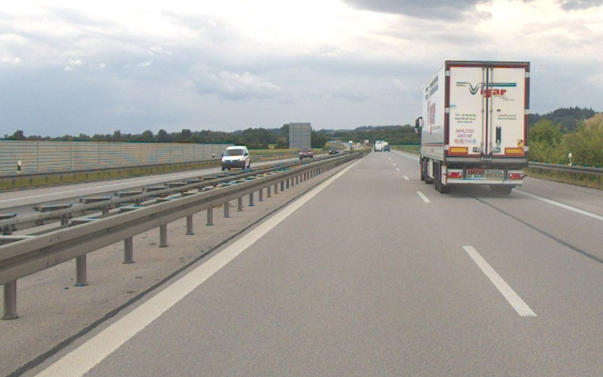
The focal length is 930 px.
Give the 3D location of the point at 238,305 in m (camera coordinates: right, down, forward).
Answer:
(-0.59, 1.06, 9.05)

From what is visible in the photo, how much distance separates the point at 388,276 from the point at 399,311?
7.88 ft

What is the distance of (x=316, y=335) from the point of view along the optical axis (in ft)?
25.0

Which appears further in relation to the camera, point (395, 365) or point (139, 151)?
point (139, 151)

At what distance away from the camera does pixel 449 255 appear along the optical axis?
13.1 meters

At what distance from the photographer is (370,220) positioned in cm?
1905

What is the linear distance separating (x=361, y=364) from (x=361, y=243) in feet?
26.6

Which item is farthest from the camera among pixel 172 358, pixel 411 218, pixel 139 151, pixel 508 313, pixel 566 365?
pixel 139 151

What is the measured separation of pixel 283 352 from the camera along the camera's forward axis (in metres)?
7.05

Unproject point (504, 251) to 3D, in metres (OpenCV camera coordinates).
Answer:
(2.94, 0.88, 13.38)

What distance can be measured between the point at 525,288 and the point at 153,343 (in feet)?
14.2

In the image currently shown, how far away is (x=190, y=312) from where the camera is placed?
340 inches

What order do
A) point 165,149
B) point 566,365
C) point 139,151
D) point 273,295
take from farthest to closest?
1. point 165,149
2. point 139,151
3. point 273,295
4. point 566,365

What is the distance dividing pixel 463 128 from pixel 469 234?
452 inches

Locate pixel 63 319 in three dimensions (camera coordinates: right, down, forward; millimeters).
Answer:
(-2058, 1080, 8448)

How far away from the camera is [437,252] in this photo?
13347 millimetres

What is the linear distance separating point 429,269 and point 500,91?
16399mm

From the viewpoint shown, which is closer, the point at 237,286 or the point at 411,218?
the point at 237,286

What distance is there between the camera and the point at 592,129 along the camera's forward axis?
4686 centimetres

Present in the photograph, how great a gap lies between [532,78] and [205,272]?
58.9 feet

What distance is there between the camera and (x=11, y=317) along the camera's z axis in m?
8.62

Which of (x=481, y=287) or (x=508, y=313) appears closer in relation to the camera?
(x=508, y=313)

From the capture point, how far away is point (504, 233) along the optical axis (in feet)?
53.0
